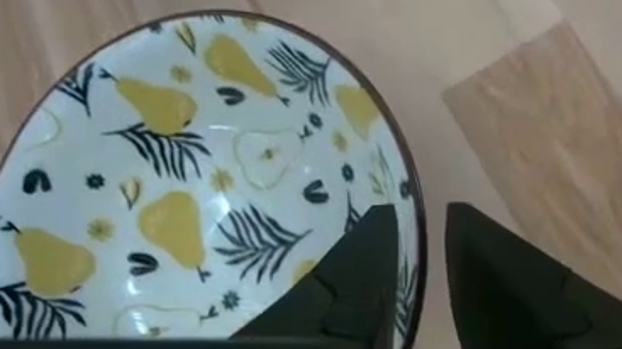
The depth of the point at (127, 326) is 0.169 metres.
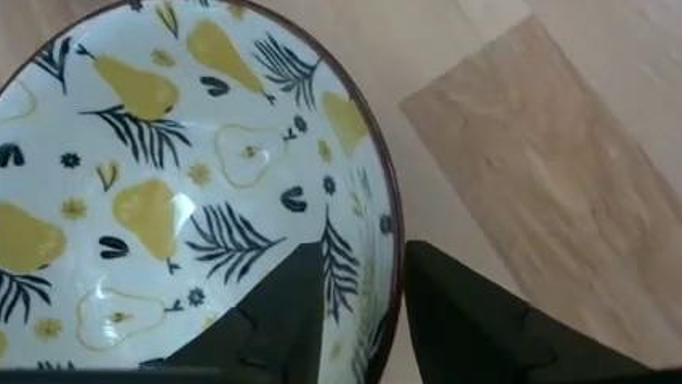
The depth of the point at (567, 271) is 0.139 metres.
